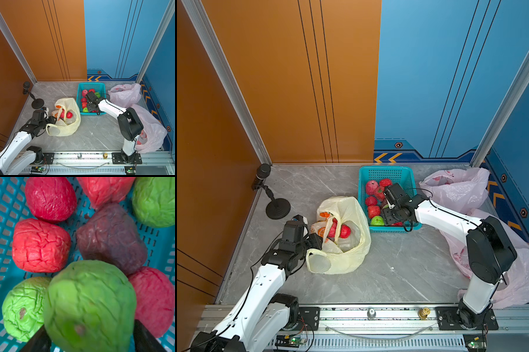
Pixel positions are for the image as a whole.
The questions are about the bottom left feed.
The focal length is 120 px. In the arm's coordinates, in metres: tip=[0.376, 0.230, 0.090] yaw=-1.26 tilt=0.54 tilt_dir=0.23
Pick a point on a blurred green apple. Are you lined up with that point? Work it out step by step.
Blurred green apple: at (88, 307)
Going straight down, the gripper lands at: (93, 326)
Offset right in the image ≈ -0.004 m
Offset up in the image ≈ 0.024 m
Image right, in the arm's axes = (cos(yaw), sin(yaw)) = (cos(-1.26), sin(-1.26)) = (0.306, -0.952)
Image up, in the arm's axes = (-sin(yaw), cos(yaw)) = (0.952, 0.306)
Move = offset right · image right + offset up · image up = -0.004 · (0.306, -0.952) + 0.024 · (0.952, 0.306) = (0.022, 0.011) m
New position = tip + move = (0.376, 0.230) + (0.022, 0.011) = (0.398, 0.241) m
Distance to move = √(0.022² + 0.011²) = 0.025 m
Lined up (within 0.02 m)? 0.025 ≥ 0.02, so no
